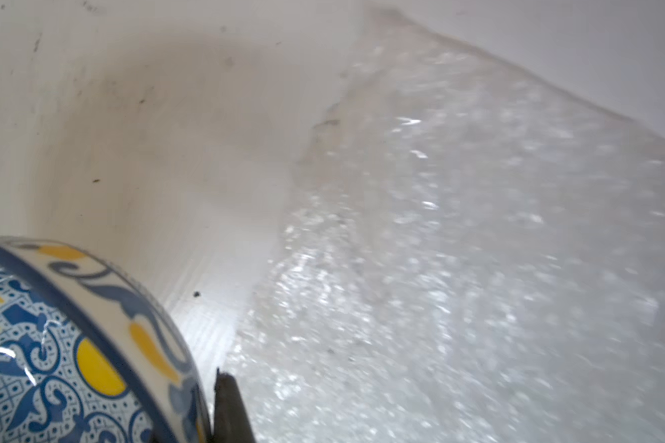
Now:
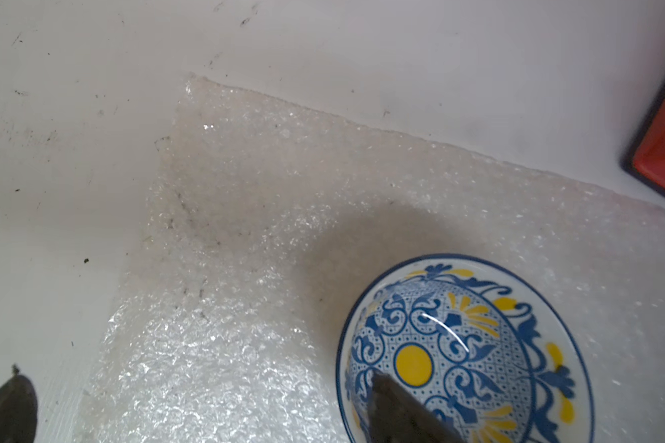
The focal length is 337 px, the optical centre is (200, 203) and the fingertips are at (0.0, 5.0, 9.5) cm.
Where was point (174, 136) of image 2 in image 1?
[344, 123]
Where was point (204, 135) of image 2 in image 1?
[394, 133]
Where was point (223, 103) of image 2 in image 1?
[442, 79]
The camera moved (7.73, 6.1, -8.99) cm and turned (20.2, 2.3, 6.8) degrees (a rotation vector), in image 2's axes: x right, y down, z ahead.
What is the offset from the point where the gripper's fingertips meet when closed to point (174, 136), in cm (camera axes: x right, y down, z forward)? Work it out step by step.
In image 1: (344, 123)
Lens distortion: small
Without the rotation = (344, 123) rotated by (-20.2, -2.3, -6.8) degrees = (321, 228)
Shift in x = 321 - 174 = 147 px
Pixels from centre = 321 - 200 = 121 px
Depth = (focal length · move right - pixels from centre · move ahead) / shift = (337 · 7.73 - 121 · (-8.99)) / 147 = (2605.01 - (-1087.79)) / 147 = 3692.8 / 147 = 25.1 cm
Right of the camera ≈ -2.0 cm
Down from the camera ≈ -4.7 cm
Offset = (right, down, depth) - fingertips = (-2.0, -4.7, 25.1) - (0.0, 5.0, 9.5) = (-2.0, -9.7, 15.6) cm
Between the fingers? no
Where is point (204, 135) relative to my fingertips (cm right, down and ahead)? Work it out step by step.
In image 1: (394, 133)
Lens distortion: small
Without the rotation = (394, 133) rotated by (-20.2, -2.3, -6.8) degrees = (370, 232)
Shift in x = 370 - 204 = 166 px
Pixels from centre = 370 - 200 = 170 px
Depth = (focal length · move right - pixels from centre · move ahead) / shift = (337 · 7.73 - 170 · (-8.99)) / 166 = (2605.01 - (-1528.3)) / 166 = 4133.31 / 166 = 24.9 cm
Right of the camera ≈ 0.3 cm
Down from the camera ≈ -4.7 cm
Offset = (right, down, depth) - fingertips = (0.3, -4.7, 24.9) - (0.0, 5.0, 9.5) = (0.3, -9.7, 15.4) cm
Between the fingers? no
